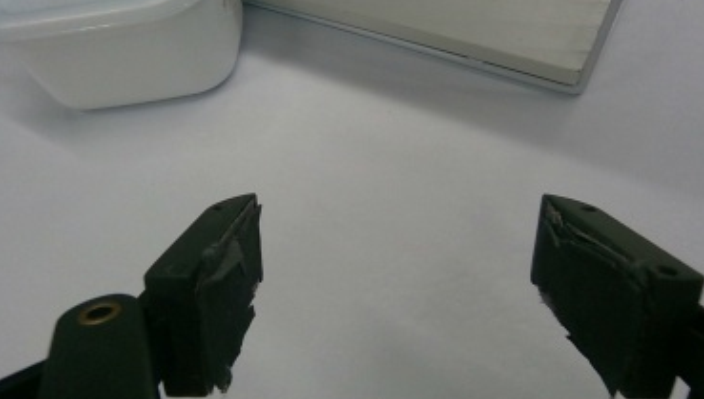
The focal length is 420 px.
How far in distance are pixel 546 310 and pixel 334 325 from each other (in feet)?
0.27

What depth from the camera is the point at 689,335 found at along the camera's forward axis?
65 mm

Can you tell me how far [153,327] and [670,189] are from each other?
210 mm

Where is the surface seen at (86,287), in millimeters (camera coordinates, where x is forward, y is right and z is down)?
(191, -121, 40)

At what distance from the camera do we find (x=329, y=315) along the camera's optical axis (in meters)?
0.17

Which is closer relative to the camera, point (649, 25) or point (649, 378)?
point (649, 378)

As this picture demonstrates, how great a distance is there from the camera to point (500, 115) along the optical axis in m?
0.22

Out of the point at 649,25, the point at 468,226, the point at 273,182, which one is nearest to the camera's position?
the point at 468,226

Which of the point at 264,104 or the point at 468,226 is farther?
the point at 264,104

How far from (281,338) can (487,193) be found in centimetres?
11.1

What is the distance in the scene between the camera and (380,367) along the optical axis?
0.16 m

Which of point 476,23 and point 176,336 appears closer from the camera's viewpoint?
point 176,336

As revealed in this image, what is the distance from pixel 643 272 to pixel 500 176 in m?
0.14

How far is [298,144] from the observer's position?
0.23 meters

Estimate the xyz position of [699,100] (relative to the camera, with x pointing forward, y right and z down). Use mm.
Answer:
(207, 178, -51)

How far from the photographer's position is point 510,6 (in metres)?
0.25

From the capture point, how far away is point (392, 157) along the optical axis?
212 mm

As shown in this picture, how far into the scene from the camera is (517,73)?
0.23m

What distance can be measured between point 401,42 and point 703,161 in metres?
0.17

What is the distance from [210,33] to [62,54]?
76mm

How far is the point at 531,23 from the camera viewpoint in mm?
236

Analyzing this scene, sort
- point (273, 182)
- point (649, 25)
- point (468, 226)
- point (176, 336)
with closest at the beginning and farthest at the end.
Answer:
point (176, 336)
point (468, 226)
point (273, 182)
point (649, 25)

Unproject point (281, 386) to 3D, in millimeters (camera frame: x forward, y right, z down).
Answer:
(156, -26, 70)
